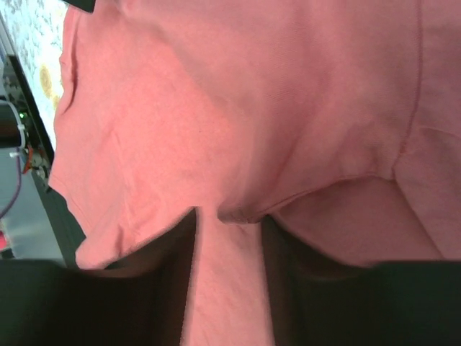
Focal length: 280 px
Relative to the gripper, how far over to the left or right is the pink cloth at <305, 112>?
1.3 inches to the right, more or less.
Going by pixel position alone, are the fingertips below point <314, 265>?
No.
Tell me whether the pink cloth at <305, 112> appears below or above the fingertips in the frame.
In the frame, the pink cloth at <305, 112> is above the fingertips.
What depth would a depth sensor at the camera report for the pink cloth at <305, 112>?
Looks like 4.6 inches.
